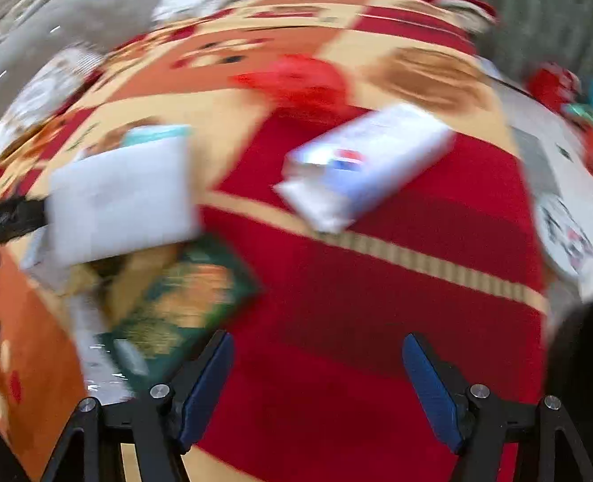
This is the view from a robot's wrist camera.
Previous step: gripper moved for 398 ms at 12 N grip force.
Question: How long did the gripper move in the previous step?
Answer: 398 ms

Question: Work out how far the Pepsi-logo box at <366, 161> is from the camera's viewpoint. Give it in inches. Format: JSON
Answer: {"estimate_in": 6.0}

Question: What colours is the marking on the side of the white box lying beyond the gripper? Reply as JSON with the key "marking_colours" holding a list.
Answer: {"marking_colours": ["red", "blue"]}

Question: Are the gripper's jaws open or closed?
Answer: open

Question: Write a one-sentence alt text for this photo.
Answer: A robot gripper reaches over a patterned red and tan cloth scattered with small packages.

